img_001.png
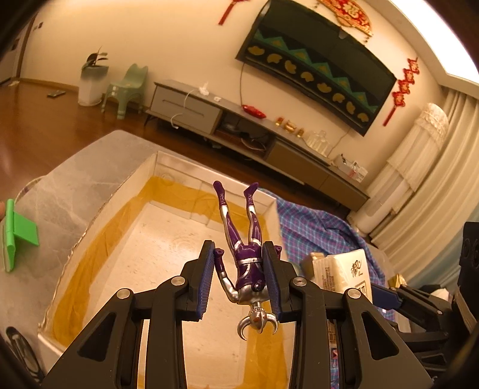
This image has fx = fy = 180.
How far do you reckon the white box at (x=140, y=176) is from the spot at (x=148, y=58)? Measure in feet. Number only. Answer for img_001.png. 6.2
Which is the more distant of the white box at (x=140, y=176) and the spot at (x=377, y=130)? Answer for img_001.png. spot at (x=377, y=130)
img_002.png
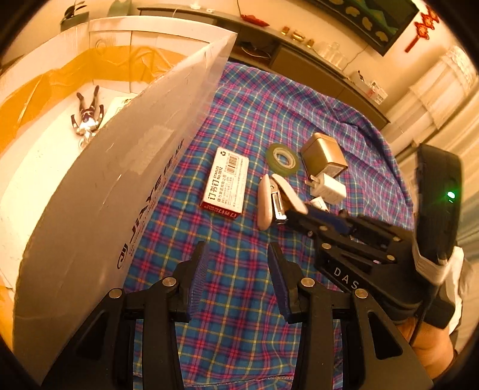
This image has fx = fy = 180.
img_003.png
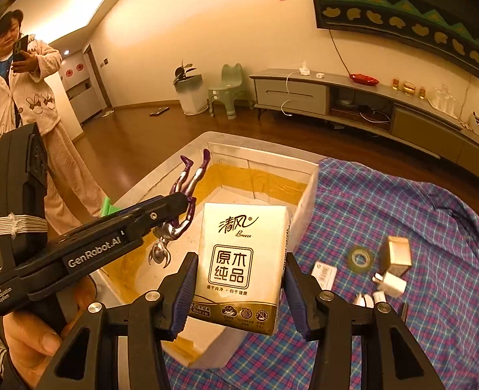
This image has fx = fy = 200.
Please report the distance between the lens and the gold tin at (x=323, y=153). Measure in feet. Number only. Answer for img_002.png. 0.7
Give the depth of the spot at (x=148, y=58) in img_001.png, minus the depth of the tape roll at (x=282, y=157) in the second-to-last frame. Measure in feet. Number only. 3.5
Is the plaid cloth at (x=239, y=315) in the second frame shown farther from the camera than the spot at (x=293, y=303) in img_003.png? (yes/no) Yes
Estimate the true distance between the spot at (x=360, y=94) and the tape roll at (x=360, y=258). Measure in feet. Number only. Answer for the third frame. 5.1
